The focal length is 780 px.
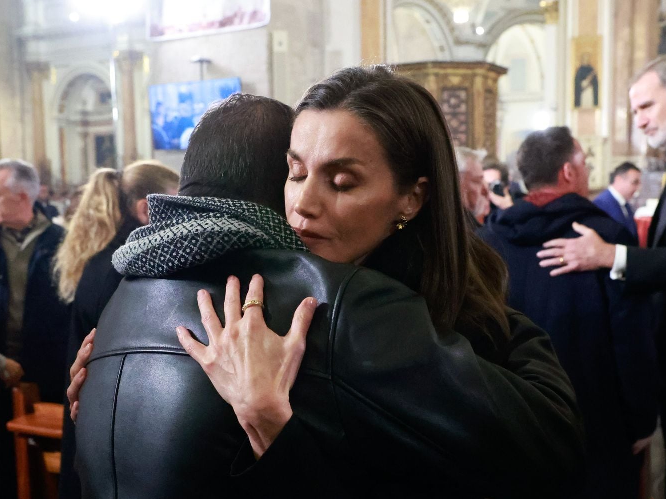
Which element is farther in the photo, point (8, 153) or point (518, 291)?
point (8, 153)

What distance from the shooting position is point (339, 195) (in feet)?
4.40

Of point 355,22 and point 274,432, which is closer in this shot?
point 274,432

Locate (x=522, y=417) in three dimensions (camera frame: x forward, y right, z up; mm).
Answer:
(1068, 258, -229)

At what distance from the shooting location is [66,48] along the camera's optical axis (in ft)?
69.4

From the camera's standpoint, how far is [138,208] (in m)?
3.40

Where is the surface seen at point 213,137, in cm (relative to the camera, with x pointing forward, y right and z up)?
(132, -20, 19)

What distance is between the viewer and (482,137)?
1467cm

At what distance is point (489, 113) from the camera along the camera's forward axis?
14.9 meters

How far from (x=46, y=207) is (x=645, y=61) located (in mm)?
15765

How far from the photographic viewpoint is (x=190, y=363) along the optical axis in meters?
1.10

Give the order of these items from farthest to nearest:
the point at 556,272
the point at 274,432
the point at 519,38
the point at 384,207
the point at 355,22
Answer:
the point at 519,38 > the point at 355,22 > the point at 556,272 > the point at 384,207 > the point at 274,432

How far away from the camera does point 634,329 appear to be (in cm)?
305

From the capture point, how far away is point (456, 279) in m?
1.36

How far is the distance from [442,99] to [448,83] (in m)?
0.30

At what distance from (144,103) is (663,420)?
16.8 meters

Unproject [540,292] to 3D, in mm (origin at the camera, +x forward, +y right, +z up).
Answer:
(3118, 824, -172)

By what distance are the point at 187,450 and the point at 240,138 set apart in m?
0.54

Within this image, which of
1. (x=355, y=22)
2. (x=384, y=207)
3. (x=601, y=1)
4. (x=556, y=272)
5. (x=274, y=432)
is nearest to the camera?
(x=274, y=432)

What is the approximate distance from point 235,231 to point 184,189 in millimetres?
257

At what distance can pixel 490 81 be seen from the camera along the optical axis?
14940 mm

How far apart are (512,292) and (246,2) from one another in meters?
8.48

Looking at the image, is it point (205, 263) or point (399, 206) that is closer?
point (205, 263)
